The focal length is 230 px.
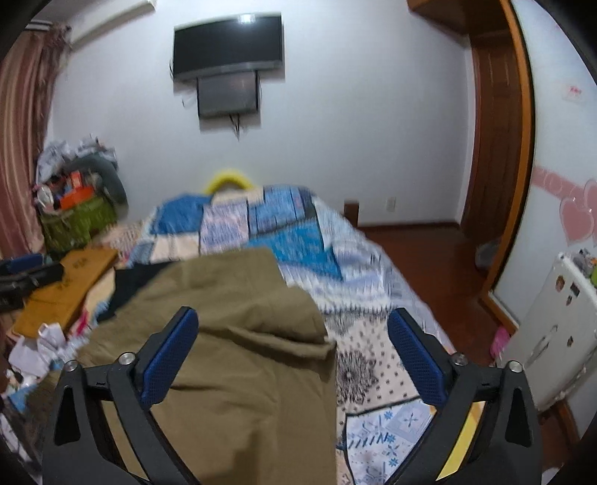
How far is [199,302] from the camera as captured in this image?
12.54 inches

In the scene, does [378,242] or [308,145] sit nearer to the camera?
[308,145]

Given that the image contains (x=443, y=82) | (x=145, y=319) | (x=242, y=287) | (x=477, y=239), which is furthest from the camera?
(x=477, y=239)

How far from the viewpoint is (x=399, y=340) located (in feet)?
0.327

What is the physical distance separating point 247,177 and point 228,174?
0.441 ft

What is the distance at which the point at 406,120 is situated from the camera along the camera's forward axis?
1440 mm

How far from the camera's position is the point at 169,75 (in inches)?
43.38

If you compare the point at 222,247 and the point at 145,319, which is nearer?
the point at 145,319

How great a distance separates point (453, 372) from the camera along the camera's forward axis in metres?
0.060

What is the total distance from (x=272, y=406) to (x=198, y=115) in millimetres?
1571

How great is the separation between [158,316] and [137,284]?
1.121ft

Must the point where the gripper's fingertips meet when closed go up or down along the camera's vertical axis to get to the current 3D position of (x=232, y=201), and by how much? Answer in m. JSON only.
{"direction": "up", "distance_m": 0.212}

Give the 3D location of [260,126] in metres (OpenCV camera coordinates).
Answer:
(-0.205, -0.815, 1.386)

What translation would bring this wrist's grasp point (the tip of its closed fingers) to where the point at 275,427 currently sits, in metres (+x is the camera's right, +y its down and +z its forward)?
(-0.016, 0.140, 0.046)

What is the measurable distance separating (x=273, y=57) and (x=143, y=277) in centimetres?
144.3

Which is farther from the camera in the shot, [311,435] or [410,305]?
[410,305]

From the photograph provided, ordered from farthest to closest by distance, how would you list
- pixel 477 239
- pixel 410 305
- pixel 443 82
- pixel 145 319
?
pixel 477 239, pixel 443 82, pixel 410 305, pixel 145 319

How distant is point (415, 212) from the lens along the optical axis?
1859 mm

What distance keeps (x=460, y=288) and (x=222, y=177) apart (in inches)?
70.41

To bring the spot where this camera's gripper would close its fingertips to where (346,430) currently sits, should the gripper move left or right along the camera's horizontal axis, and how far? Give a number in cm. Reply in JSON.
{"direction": "right", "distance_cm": 7.5}

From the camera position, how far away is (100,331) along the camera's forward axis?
0.755 ft

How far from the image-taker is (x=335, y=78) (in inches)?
49.69

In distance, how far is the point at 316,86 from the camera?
1282 mm

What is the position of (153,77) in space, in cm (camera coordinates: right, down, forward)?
(-97.7, -121.2, 107.7)

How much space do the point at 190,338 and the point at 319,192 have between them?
5.431ft

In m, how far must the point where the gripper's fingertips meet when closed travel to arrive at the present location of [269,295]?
0.204

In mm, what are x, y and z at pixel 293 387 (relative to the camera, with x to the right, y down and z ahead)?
(3, 163, 235)
